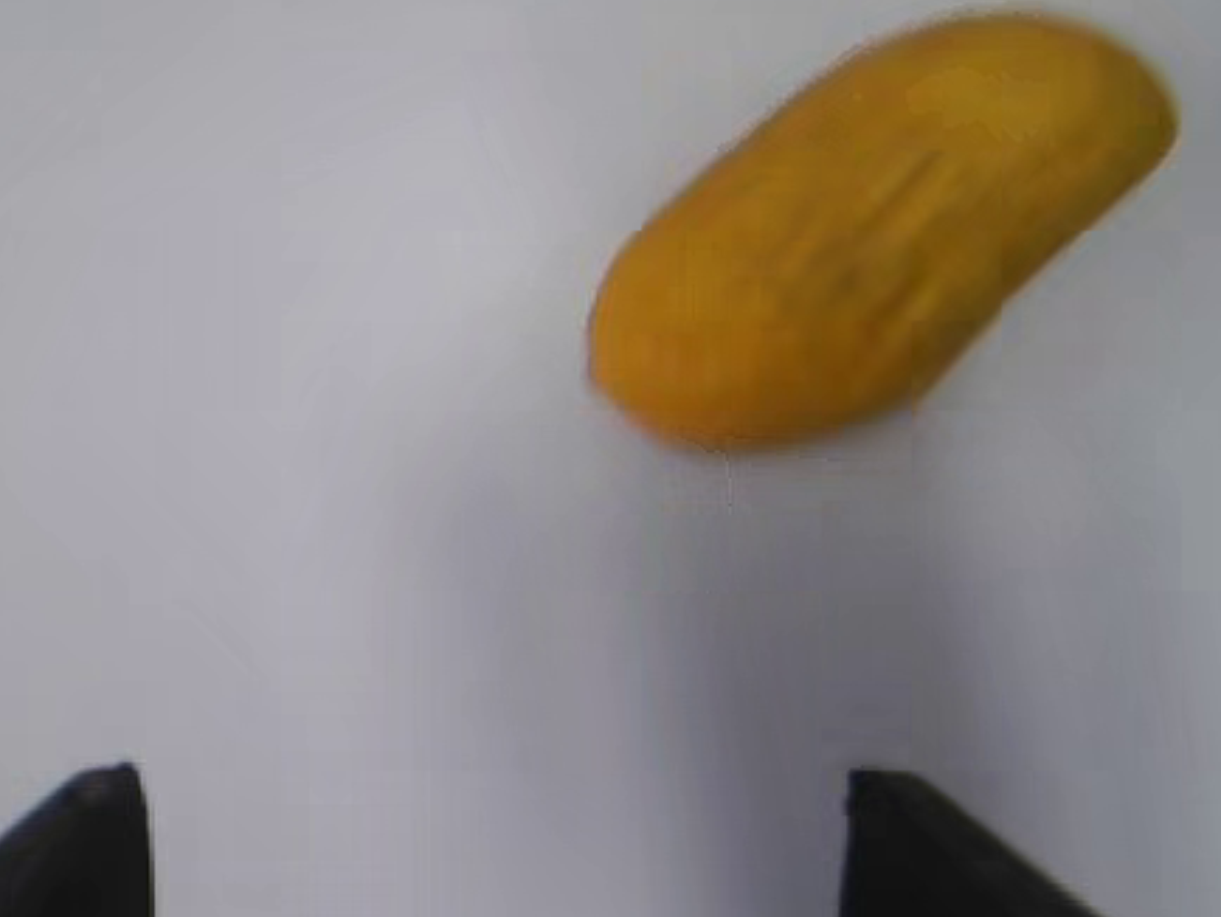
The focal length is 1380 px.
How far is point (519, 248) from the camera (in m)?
0.295
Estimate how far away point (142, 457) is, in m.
0.311
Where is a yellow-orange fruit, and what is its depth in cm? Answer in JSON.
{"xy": [881, 226], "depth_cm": 23.0}
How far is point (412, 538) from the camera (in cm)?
30.7
